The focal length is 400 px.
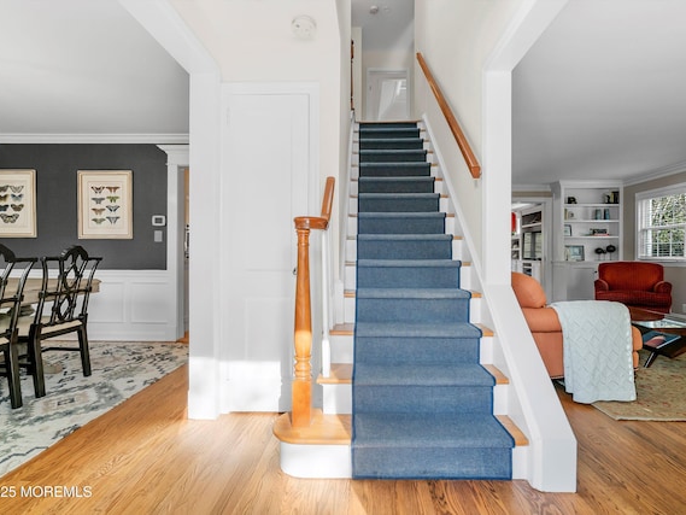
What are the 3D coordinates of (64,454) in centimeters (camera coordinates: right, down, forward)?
(-140, 99, 206)

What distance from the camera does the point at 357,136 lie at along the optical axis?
466cm

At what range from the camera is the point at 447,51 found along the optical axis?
11.4ft

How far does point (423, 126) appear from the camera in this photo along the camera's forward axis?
4.70 m

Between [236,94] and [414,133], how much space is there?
2577mm

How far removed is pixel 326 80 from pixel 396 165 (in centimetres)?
150

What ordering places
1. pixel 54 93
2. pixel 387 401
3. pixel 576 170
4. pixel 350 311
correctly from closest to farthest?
1. pixel 387 401
2. pixel 350 311
3. pixel 54 93
4. pixel 576 170

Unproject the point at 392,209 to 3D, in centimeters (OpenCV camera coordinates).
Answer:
(44, -42, 348)

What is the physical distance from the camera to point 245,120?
262cm

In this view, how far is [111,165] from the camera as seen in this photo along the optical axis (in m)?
4.85

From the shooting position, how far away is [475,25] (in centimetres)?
259

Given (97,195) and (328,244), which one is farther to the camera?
(97,195)

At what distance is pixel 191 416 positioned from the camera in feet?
8.16

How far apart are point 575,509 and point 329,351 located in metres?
1.29

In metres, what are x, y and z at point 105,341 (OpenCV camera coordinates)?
(-2.73, 0.97, 4.70)

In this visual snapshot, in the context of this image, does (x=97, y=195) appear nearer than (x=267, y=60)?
No

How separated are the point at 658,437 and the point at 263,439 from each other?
2196mm

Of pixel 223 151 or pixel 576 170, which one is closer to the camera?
pixel 223 151

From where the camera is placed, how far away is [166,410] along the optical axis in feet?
8.58

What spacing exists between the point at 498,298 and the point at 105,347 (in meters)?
4.09

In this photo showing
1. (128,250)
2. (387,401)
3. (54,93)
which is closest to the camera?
(387,401)

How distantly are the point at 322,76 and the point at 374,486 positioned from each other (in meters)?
2.36

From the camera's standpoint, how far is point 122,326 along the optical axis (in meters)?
4.78
